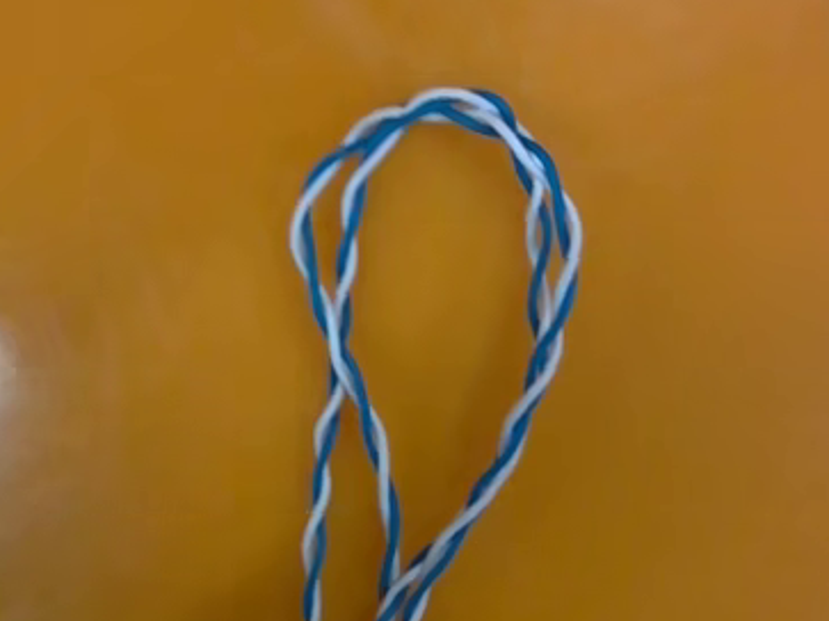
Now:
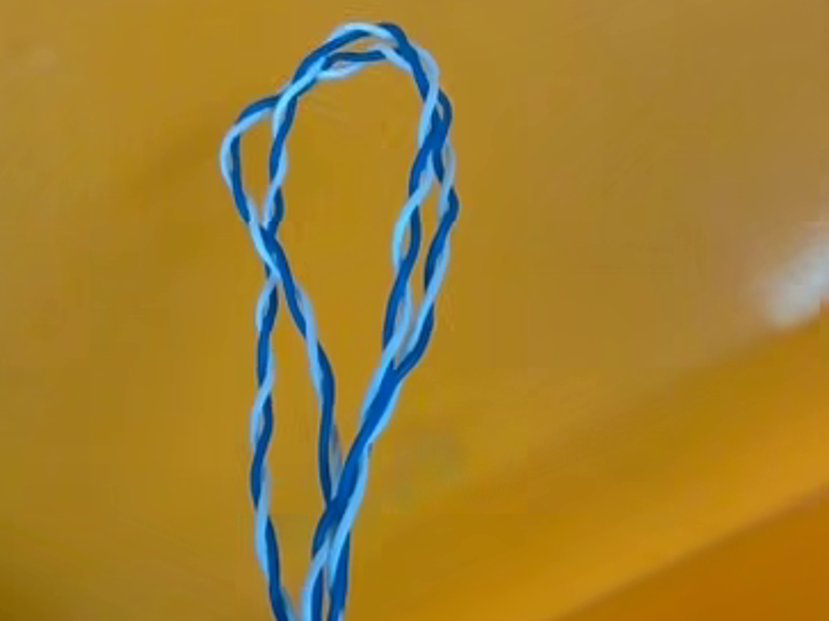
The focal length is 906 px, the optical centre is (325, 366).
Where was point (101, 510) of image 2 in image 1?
out of view
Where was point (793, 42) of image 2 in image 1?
out of view
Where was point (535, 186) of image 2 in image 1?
out of view
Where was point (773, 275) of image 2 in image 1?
out of view
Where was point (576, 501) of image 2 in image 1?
out of view
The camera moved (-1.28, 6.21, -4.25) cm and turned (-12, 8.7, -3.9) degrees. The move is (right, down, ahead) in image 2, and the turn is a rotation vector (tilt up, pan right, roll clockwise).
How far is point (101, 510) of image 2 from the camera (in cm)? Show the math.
Match in image 1: out of view, so can't triangulate
Estimated depth ≈ 20.2 cm
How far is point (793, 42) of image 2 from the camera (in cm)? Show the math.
Match in image 1: out of view, so can't triangulate
Estimated depth ≈ 16.8 cm
